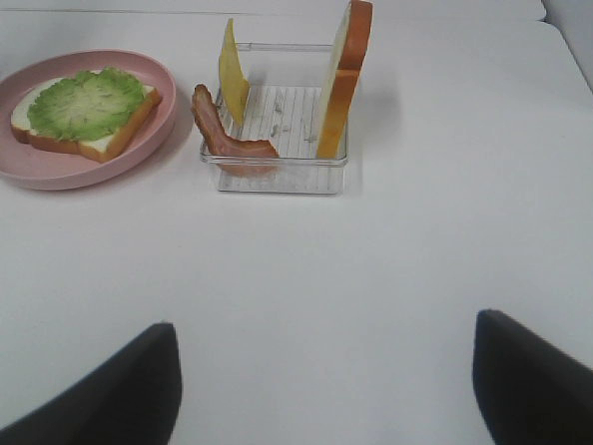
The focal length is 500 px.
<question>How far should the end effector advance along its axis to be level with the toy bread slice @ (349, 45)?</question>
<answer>Roughly 33.2 cm.</answer>
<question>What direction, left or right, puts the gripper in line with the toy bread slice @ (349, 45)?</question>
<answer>Hmm, right.</answer>
